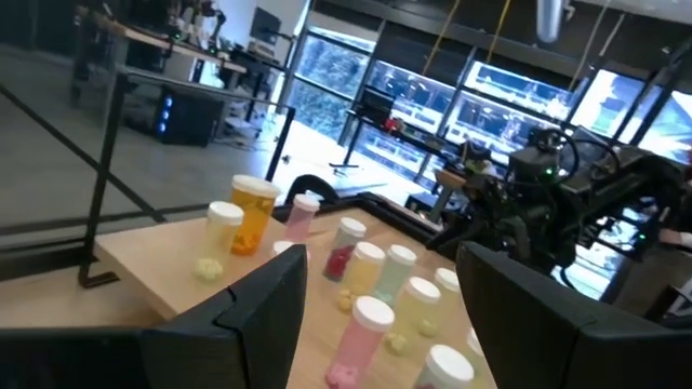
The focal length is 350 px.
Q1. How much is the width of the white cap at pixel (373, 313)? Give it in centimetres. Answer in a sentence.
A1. The estimated width of the white cap at pixel (373, 313) is 2.7 centimetres.

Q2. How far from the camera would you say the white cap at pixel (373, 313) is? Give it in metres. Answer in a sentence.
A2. From the viewpoint of this photo, the white cap at pixel (373, 313) is 0.217 metres away.

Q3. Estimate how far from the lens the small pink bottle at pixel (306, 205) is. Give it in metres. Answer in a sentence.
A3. From where the picture was taken, the small pink bottle at pixel (306, 205) is about 0.359 metres away.

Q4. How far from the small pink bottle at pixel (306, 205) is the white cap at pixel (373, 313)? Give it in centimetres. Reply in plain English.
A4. Straight-line distance, the white cap at pixel (373, 313) to the small pink bottle at pixel (306, 205): 16.7 centimetres.

